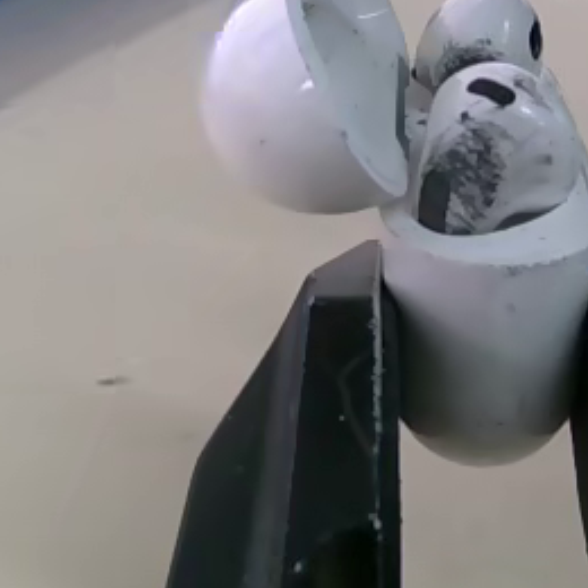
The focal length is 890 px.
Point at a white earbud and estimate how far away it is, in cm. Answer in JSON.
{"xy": [482, 21], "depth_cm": 9.3}
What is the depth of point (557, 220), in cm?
7.5
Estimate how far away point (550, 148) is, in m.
0.074
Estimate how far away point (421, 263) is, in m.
0.073
